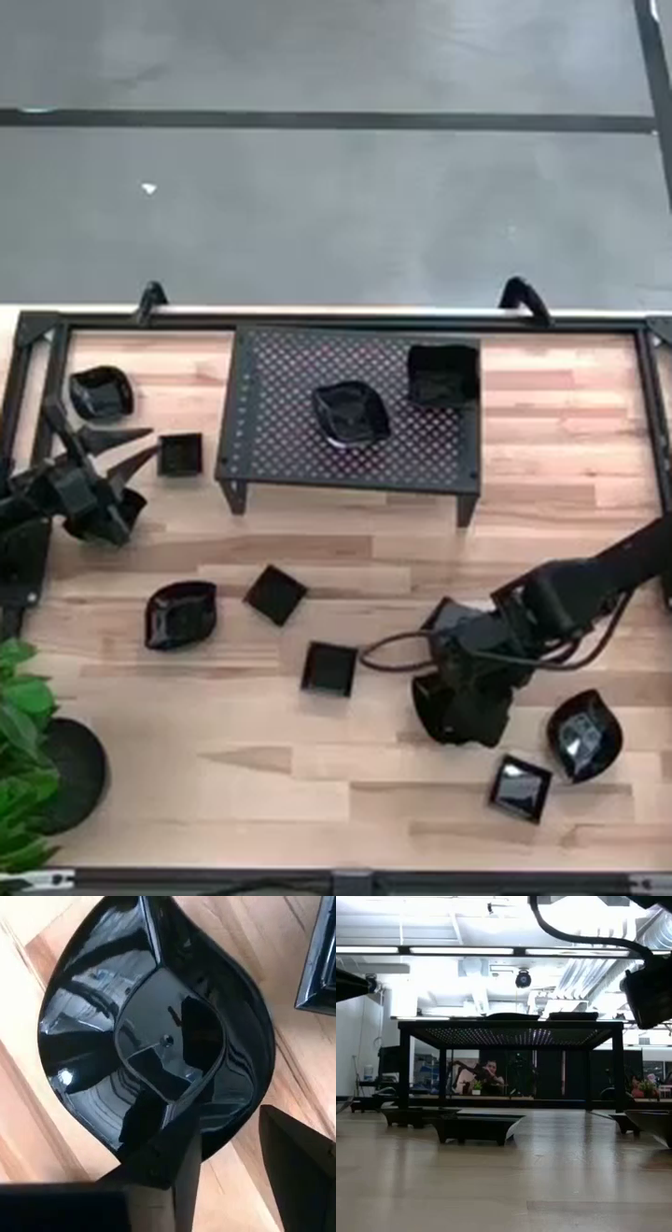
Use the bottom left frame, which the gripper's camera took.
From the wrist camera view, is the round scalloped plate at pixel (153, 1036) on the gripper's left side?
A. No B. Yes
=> B
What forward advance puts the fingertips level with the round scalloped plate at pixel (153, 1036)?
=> 0.6 centimeters.
